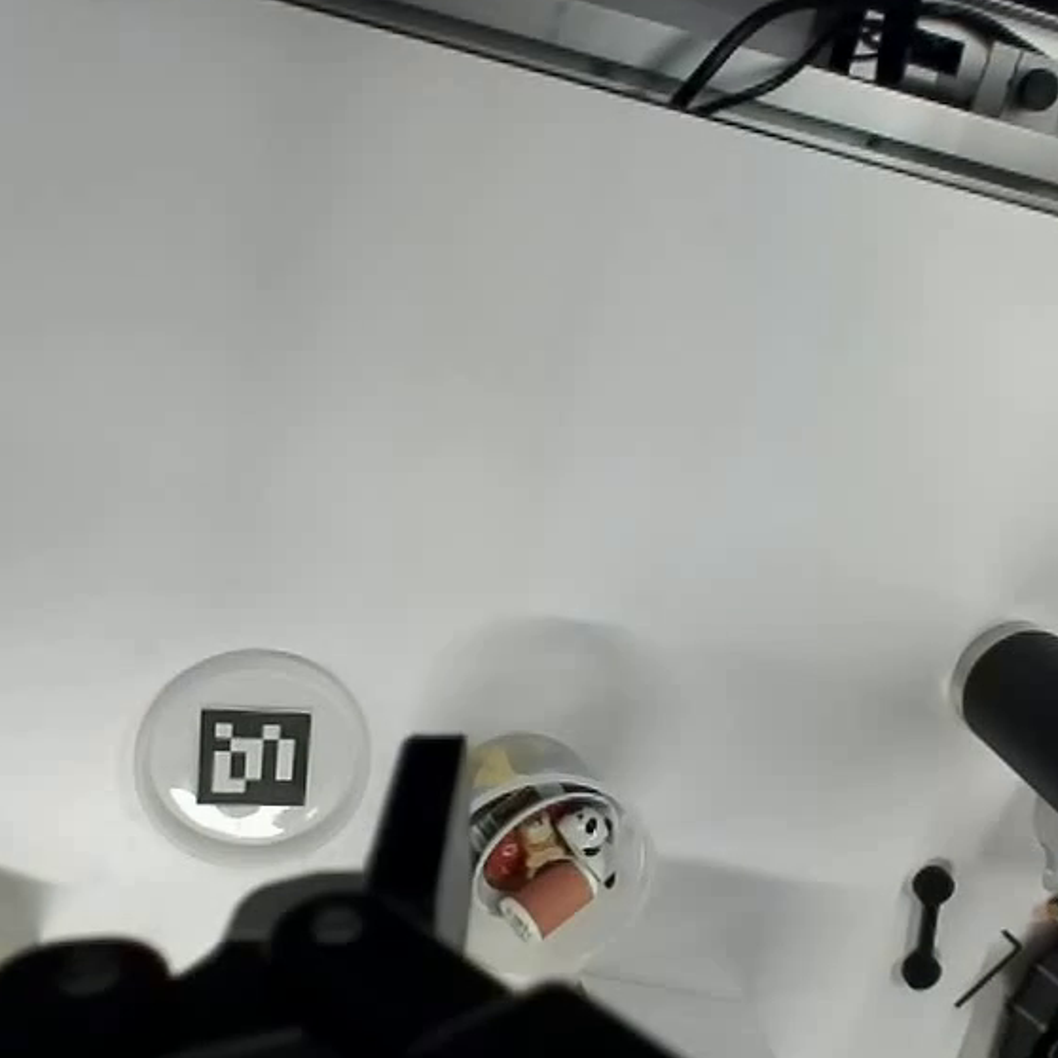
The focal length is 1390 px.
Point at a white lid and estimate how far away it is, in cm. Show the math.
Location: (249, 738)
Edge pixels: (136, 770), (367, 739)
Size in the image = sqrt((367 - 136)^2 + (770 - 739)^2) = 233 px
True size ≈ 11.7 cm
Depth = focal length * true size / size in the image = 1390 * 11.7 / 233 = 69.8 cm
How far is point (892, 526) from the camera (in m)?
0.753
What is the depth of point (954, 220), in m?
0.695
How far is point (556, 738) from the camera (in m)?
0.758
